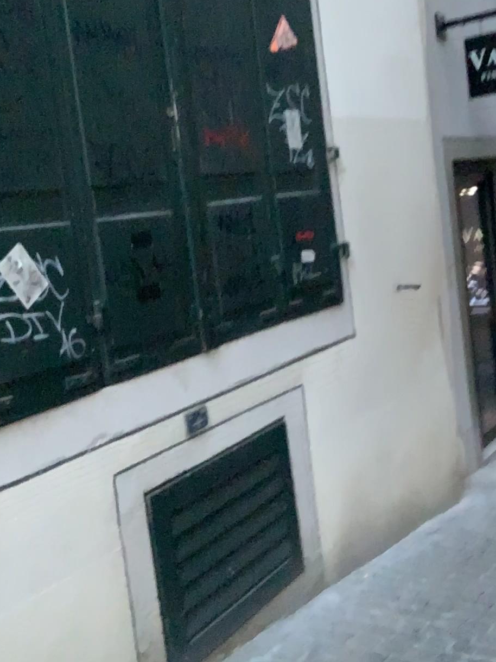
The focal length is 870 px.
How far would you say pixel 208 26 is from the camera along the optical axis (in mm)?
3085

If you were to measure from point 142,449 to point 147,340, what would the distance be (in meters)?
0.35

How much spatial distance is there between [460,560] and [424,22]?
9.36ft

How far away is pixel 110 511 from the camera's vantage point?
2627 mm

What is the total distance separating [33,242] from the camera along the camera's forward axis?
93.5 inches

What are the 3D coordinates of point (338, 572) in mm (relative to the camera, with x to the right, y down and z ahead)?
(395, 1049, 3805)

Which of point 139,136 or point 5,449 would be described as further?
point 139,136

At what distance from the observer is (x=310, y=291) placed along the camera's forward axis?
367 cm

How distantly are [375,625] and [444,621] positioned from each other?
0.27m

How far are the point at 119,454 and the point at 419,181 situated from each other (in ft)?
8.75

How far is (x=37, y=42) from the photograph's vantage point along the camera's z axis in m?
2.38

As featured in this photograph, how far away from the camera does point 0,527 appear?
2270 mm

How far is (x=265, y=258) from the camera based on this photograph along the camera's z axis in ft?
11.2

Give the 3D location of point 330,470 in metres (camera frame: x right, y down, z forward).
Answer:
(0.36, 0.60, 3.78)

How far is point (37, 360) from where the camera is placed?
7.82ft

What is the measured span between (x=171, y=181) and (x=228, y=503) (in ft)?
3.84

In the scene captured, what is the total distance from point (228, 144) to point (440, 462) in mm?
2460

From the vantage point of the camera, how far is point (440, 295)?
492 cm

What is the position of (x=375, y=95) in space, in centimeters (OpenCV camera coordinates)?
(62, -114, 420)
